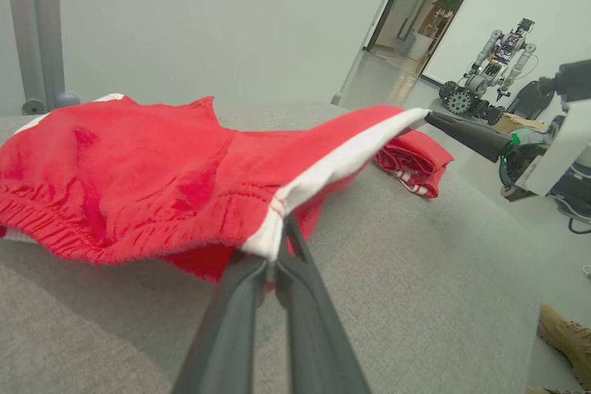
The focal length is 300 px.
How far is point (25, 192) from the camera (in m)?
0.163
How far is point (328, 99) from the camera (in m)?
1.181
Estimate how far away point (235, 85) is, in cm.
83.2
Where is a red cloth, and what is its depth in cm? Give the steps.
Location: (411, 157)
Edges: (401, 182), (434, 141)
Size in pixels = √((434 − 401)² + (182 − 141)²) = 53 px
Physical size ≈ 7.1 cm
Distance from the camera = focal length × physical size / size in pixels = 300 × 7.1 / 53 = 40.2 cm
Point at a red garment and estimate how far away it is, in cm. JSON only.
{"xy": [88, 173], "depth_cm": 17.6}
